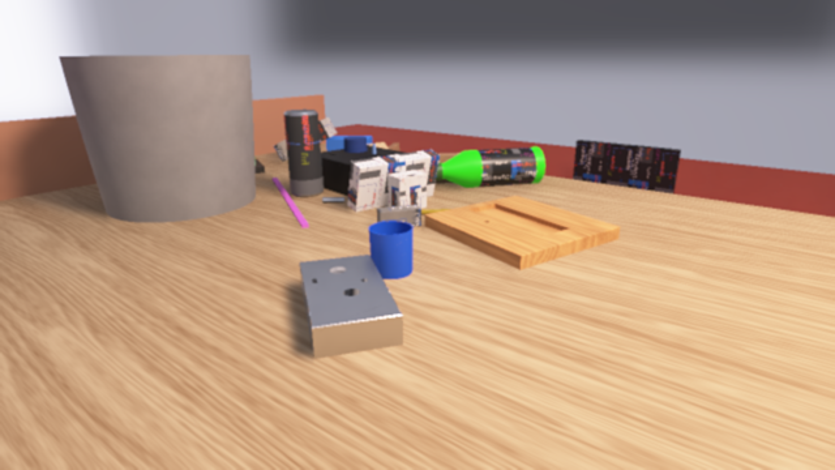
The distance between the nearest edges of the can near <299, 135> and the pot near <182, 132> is 46 millimetres.
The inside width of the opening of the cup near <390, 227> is 43 millimetres.
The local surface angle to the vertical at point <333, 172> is 0 deg.
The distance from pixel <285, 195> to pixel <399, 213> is 248 millimetres.
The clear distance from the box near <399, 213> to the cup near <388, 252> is 112 millimetres.
